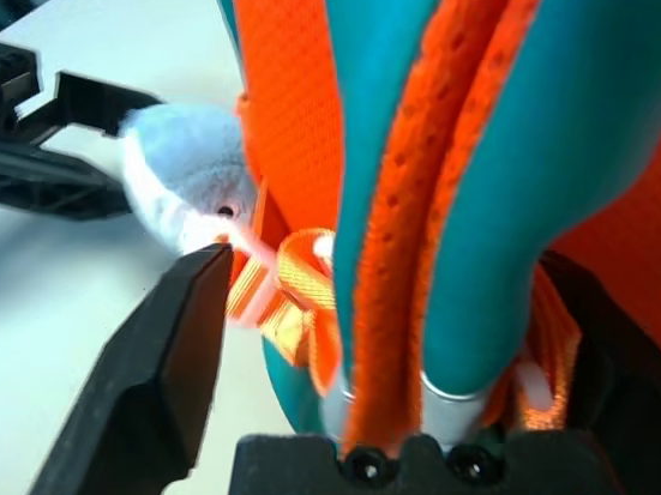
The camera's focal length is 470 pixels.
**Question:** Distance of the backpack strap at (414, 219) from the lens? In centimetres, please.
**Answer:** Its depth is about 7.0 centimetres.

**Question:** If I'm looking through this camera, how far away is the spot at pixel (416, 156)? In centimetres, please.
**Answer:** Around 6.6 centimetres.

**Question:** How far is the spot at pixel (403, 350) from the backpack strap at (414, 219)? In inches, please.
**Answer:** About 1.0 inches.

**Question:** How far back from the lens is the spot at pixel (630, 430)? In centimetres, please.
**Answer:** Roughly 7.6 centimetres from the viewpoint.

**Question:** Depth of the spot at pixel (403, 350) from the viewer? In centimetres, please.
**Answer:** Roughly 8.4 centimetres from the viewpoint.

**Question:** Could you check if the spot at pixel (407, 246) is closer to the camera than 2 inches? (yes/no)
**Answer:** No.

